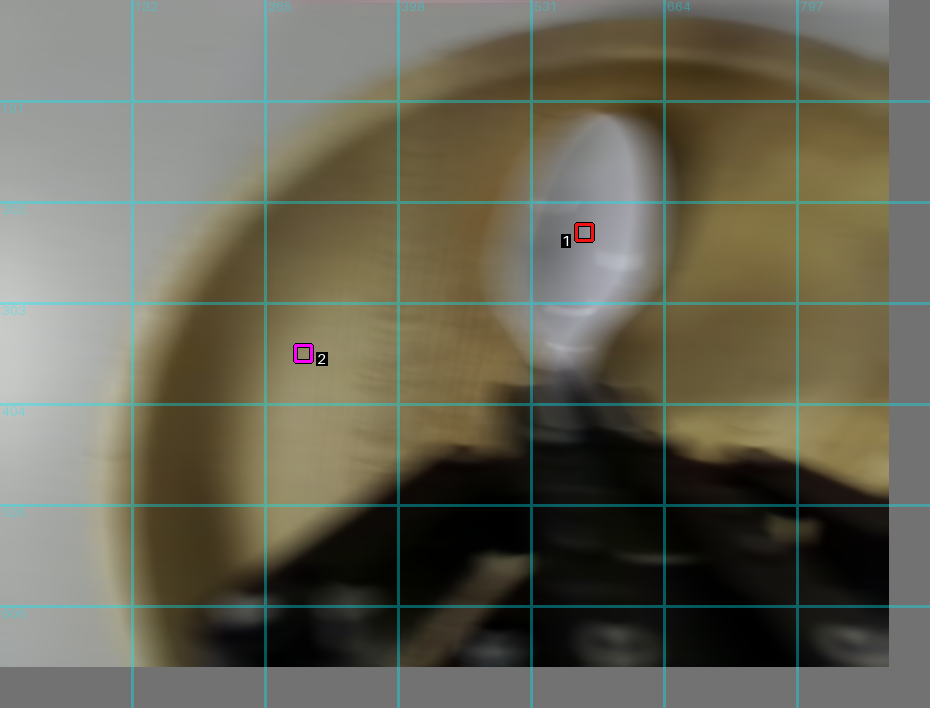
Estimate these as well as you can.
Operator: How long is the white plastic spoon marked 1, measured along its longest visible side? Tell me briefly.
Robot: Maybe 5.6 cm.
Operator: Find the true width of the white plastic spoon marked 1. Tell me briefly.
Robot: 3.6 cm or so.
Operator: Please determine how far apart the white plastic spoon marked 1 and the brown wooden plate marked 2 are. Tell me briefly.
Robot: About 8.1 cm apart.
